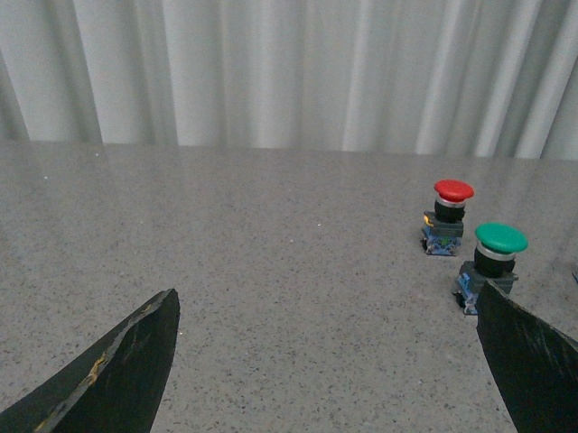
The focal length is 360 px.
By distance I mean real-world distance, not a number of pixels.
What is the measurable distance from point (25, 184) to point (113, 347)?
592mm

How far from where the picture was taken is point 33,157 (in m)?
0.639

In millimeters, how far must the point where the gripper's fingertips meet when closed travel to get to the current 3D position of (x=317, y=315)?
216

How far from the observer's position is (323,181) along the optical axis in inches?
22.28

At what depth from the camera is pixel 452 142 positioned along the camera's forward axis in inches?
27.72

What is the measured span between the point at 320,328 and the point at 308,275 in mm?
71

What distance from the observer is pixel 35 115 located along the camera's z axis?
2.241 ft

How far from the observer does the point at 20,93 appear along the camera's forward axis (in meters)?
0.658

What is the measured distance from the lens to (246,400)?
0.238m

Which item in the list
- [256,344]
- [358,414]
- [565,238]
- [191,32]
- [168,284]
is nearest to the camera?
[358,414]

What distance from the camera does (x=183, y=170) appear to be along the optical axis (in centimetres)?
59.8

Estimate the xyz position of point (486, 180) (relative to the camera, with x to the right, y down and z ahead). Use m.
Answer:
(0.323, -0.067, 0.586)

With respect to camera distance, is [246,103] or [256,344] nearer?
[256,344]

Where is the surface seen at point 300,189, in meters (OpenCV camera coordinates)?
(0.017, -0.048, 0.536)

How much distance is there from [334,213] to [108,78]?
494mm

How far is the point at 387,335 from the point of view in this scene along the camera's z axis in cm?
29.1

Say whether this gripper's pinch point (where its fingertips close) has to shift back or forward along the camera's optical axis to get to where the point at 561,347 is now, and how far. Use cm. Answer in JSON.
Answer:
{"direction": "back", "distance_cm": 2.8}

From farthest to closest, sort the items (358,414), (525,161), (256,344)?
(525,161) → (256,344) → (358,414)

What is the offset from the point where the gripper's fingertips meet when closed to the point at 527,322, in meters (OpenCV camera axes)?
(0.046, 0.002, -0.020)

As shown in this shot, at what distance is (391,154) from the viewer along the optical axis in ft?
2.277

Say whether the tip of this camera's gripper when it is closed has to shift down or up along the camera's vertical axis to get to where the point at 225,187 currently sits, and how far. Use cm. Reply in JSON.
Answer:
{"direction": "up", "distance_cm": 7.3}

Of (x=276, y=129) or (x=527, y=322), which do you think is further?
(x=276, y=129)

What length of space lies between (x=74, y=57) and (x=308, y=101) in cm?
43.9

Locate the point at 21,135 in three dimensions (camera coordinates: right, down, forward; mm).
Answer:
(-536, -173, 715)

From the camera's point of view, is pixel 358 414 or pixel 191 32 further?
pixel 191 32

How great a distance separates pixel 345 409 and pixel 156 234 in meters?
0.288

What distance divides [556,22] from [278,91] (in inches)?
18.95
